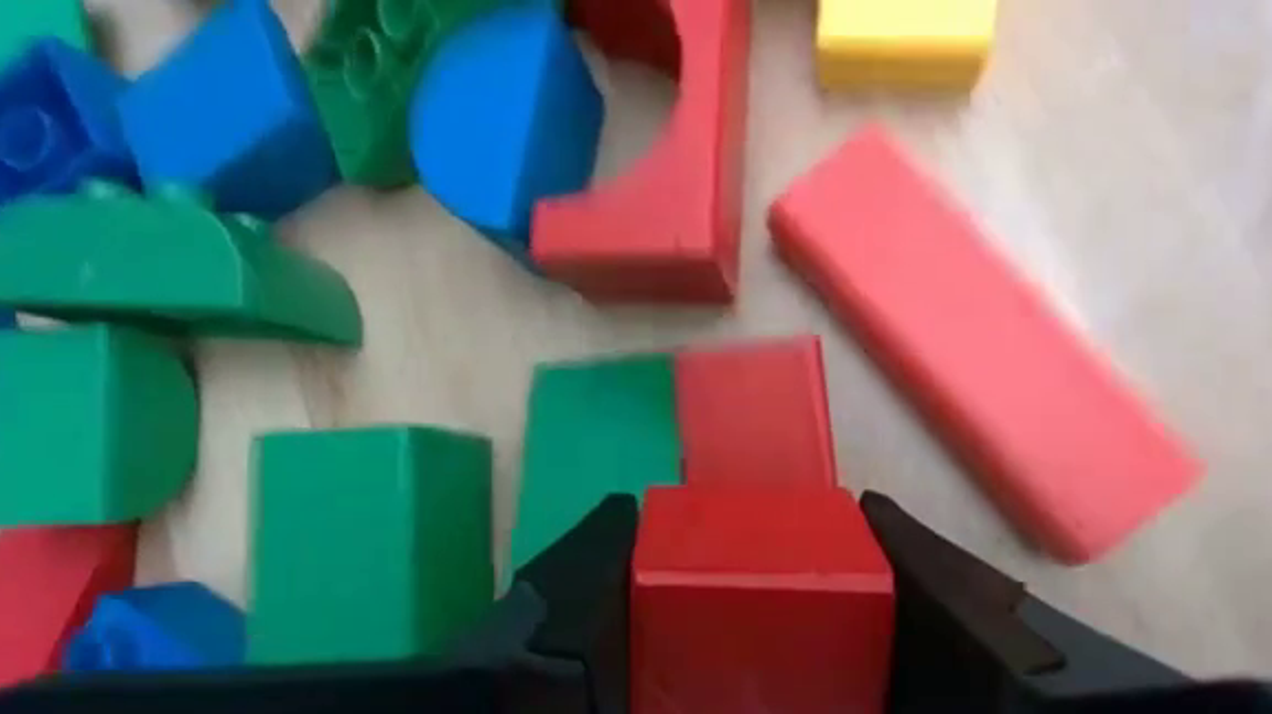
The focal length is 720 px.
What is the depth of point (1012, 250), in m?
0.126
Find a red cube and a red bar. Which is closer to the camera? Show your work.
Red cube: pixel (763, 580), depth ≈ 7.4 cm
Red bar: pixel (1072, 455), depth ≈ 11.1 cm
Comparison: 7.4 < 11.1
Answer: red cube
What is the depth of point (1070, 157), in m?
0.126
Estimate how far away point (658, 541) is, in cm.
8.5
